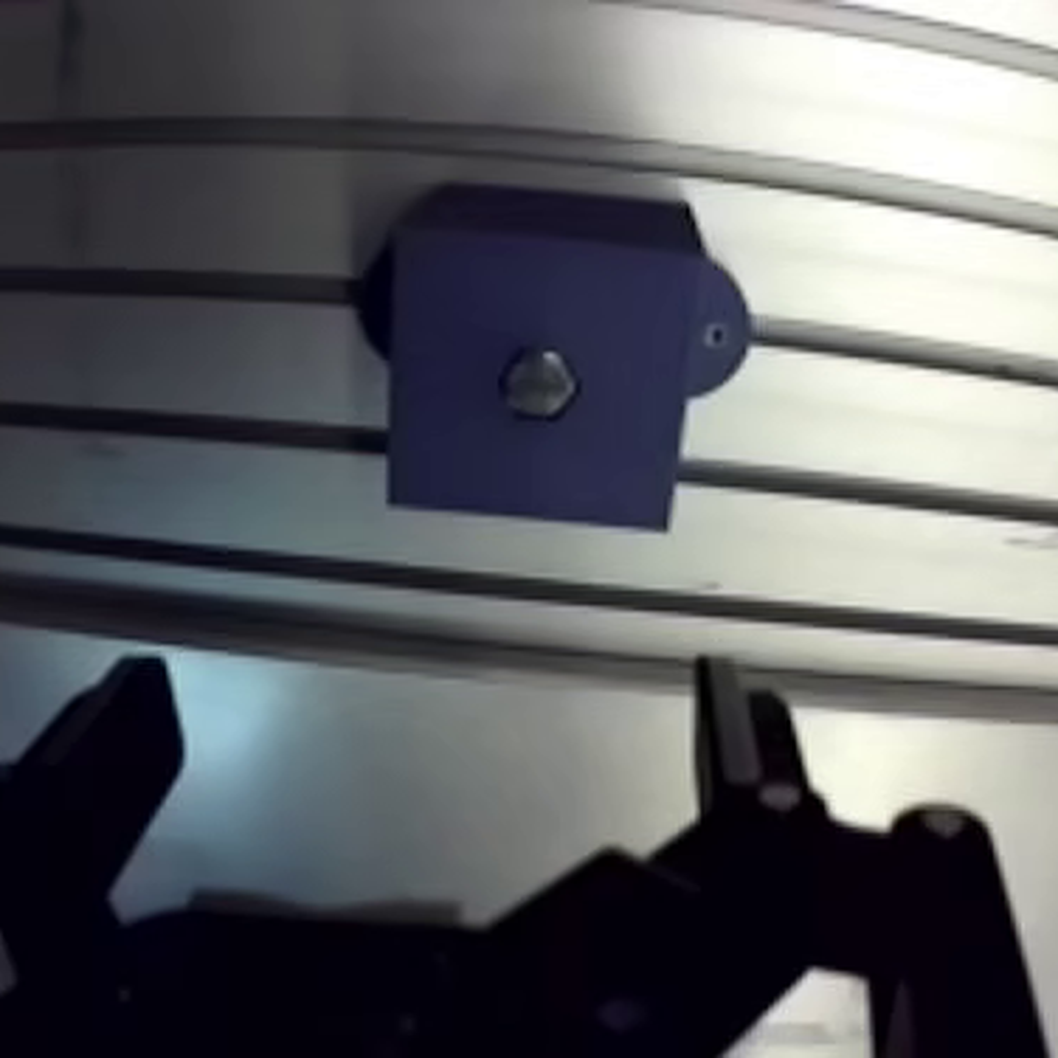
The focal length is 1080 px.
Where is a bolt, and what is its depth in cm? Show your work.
Pixel: (538, 384)
Endpoints: (505, 384), (578, 384)
Size in pixels = 578 - 505 = 73 px
Actual size ≈ 1.8 cm
Depth = focal length × actual size / size in pixels = 1080 × 1.8 / 73 = 26.6 cm
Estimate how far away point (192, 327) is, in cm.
32.5
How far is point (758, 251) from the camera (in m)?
0.315
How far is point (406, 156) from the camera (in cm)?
30.0
